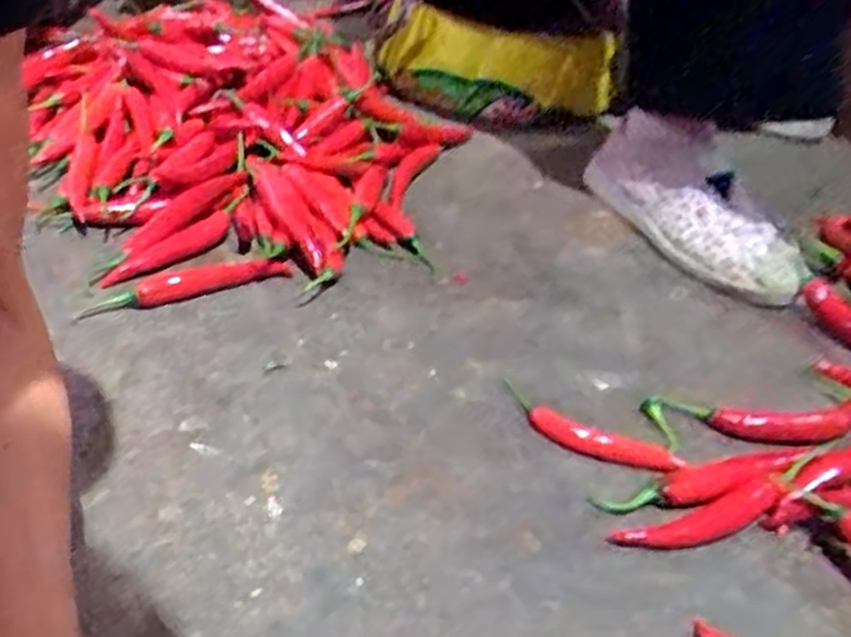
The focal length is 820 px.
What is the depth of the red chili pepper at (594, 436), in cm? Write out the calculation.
Endpoints: (507, 387), (686, 465)
True span ≈ 12.4 cm
Apparent span = √((686 - 507)² + (465 - 387)²) = 195 px
Depth = focal length × true span / apparent span = 820 × 12.4 / 195 = 52.1 cm
